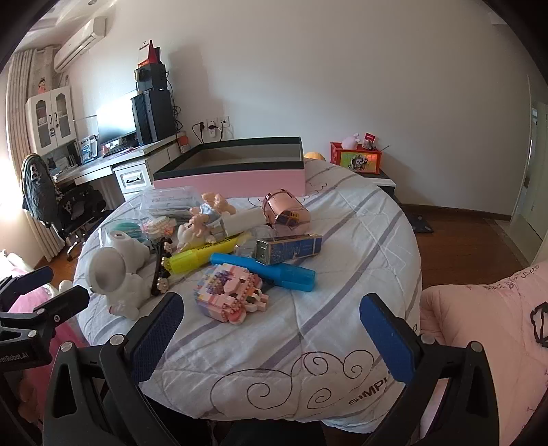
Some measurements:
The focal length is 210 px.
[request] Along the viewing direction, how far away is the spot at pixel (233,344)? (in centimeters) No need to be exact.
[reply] 14 centimeters
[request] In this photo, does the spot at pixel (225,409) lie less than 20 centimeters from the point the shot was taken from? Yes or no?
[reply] Yes
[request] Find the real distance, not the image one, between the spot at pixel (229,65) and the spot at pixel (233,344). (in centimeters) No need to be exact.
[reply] 164 centimeters
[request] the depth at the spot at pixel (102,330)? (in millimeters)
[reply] 146 millimeters
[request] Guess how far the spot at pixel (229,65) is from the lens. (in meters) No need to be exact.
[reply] 1.12 meters
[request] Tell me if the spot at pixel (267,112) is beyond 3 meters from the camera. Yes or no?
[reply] No
